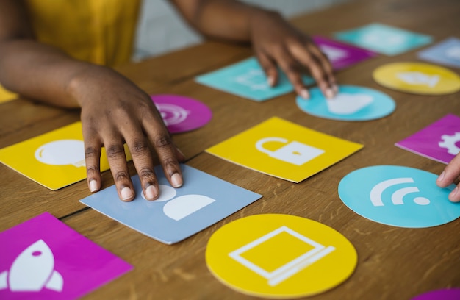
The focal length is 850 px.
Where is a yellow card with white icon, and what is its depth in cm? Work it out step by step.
Location: (284, 149)
Edge pixels: (209, 148), (360, 148)
Size in the image = 360 - 209 = 151 px
True size: about 17.4 cm
Depth = focal length * true size / size in the image = 850 * 17.4 / 151 = 97.9 cm
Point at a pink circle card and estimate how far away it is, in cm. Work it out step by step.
Location: (181, 112)
Edge pixels: (152, 100), (210, 120)
Size in the image = sqrt((210 - 152)^2 + (120 - 100)^2) = 61 px
True size: about 7.7 cm
Depth = focal length * true size / size in the image = 850 * 7.7 / 61 = 107.3 cm
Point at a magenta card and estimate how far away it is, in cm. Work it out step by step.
Location: (342, 52)
Edge pixels: (313, 40), (375, 55)
Size in the image = sqrt((375 - 313)^2 + (55 - 40)^2) = 64 px
True size: about 9.8 cm
Depth = focal length * true size / size in the image = 850 * 9.8 / 64 = 130.2 cm
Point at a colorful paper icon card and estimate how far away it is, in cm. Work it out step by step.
Location: (174, 206)
Edge pixels: (83, 203), (261, 195)
Size in the image = sqrt((261 - 83)^2 + (203 - 195)^2) = 178 px
True size: about 18.1 cm
Depth = focal length * true size / size in the image = 850 * 18.1 / 178 = 86.4 cm
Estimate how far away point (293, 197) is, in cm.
88.7
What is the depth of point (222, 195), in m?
0.885
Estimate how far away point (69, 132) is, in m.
1.011
